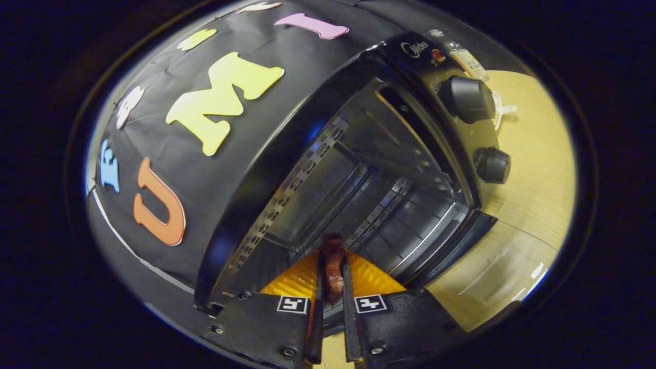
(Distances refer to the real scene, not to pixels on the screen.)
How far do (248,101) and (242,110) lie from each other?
3.9cm

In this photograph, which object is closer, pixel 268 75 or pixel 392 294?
pixel 392 294

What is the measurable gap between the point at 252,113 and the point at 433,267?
53.2 cm

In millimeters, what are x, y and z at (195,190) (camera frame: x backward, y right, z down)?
(-369, -416, 11)

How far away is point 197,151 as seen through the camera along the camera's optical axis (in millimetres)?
356

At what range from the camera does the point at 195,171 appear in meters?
0.362

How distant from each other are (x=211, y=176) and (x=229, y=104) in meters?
0.252

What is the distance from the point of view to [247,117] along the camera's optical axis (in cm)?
38.3

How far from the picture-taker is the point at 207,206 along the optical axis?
0.387m

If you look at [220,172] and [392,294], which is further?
[220,172]

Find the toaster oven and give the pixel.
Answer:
[318, 169]

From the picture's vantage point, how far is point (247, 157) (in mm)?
404

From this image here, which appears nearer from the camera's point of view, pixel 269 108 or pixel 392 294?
pixel 392 294

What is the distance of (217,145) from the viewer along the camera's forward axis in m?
0.374

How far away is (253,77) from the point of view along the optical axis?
35.3 centimetres

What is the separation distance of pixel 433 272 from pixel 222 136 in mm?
555

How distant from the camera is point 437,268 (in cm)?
11.5

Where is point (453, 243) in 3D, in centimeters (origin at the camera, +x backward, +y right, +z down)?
(-11.4, 11.3, 6.0)
